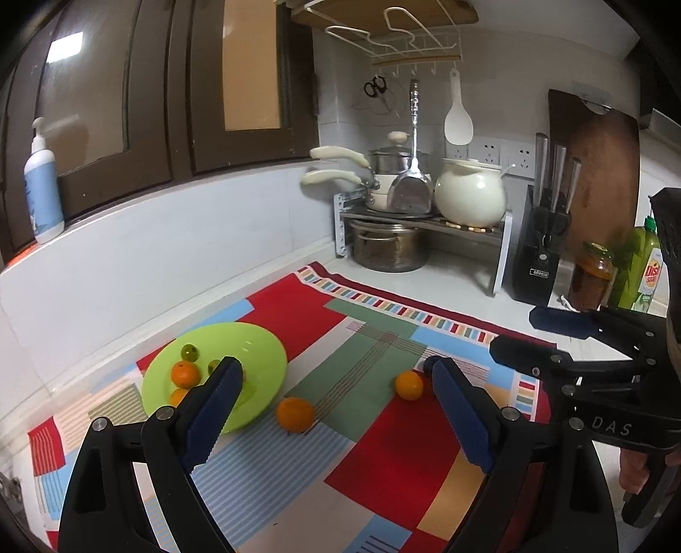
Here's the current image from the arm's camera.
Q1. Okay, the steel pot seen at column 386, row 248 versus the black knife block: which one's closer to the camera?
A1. The black knife block.

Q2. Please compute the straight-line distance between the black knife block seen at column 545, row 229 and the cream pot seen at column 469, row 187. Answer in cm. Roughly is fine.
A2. 16 centimetres.

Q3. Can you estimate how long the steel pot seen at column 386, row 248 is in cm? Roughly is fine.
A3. 18 centimetres.

